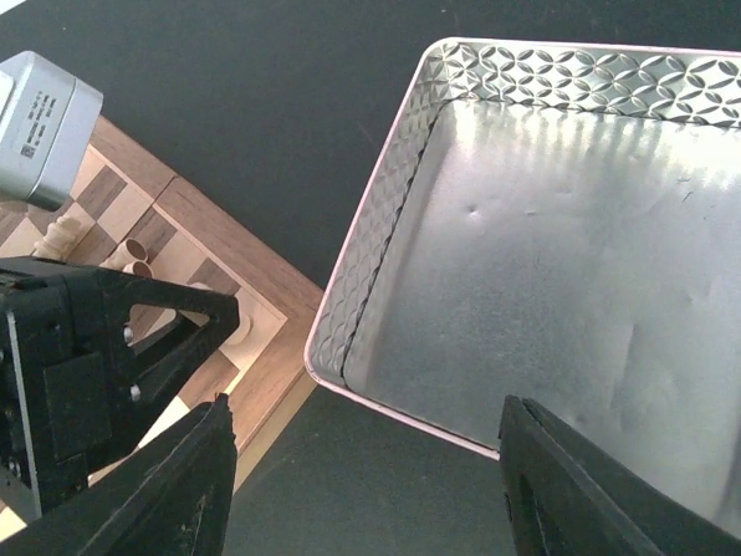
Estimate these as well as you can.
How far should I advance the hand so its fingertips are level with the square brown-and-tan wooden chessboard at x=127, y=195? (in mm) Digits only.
212
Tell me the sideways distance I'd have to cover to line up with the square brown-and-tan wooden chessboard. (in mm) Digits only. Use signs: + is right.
-146
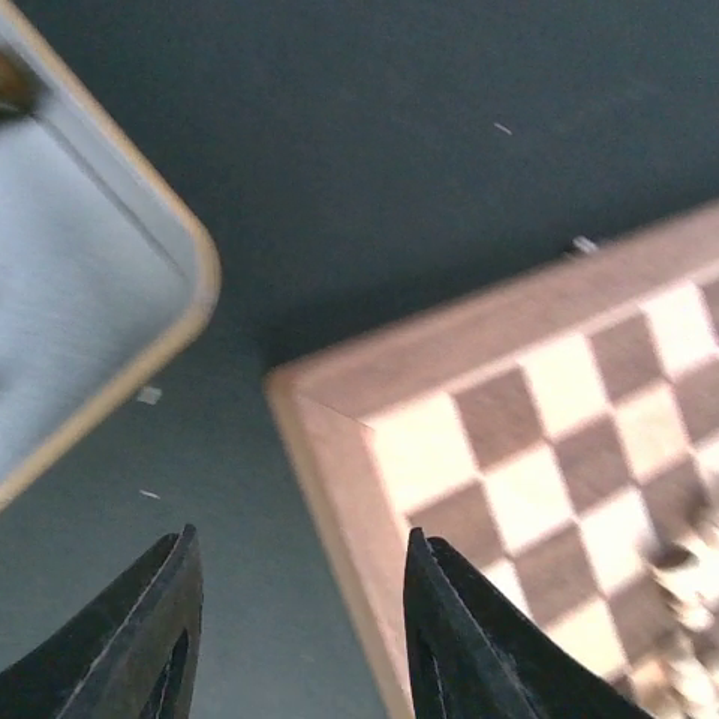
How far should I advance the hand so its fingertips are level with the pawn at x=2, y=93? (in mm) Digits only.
112
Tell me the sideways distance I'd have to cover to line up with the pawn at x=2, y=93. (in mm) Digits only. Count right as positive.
-89
